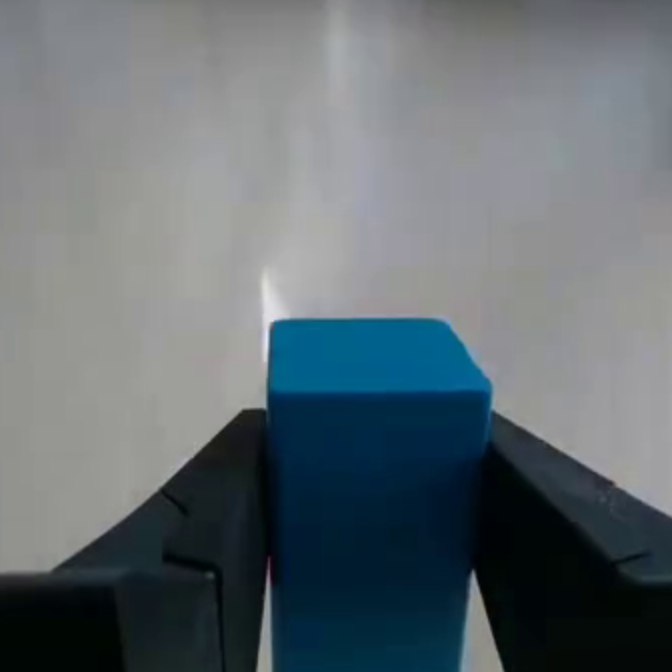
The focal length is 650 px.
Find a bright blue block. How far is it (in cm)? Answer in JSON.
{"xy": [377, 489], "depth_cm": 8.4}
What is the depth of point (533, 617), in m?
0.076
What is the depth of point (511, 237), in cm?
24.6
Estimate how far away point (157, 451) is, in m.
0.200
